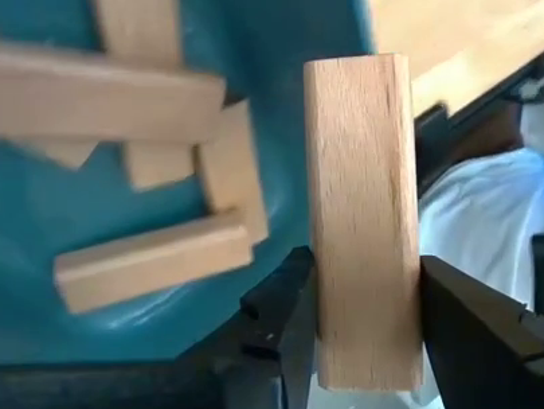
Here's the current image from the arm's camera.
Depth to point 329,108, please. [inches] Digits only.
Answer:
3.7
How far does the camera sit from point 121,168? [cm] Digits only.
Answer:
17.9
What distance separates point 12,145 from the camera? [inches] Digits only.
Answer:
6.1
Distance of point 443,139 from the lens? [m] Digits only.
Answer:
0.273
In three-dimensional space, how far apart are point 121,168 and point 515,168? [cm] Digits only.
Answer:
31.7
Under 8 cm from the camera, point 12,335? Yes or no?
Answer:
no
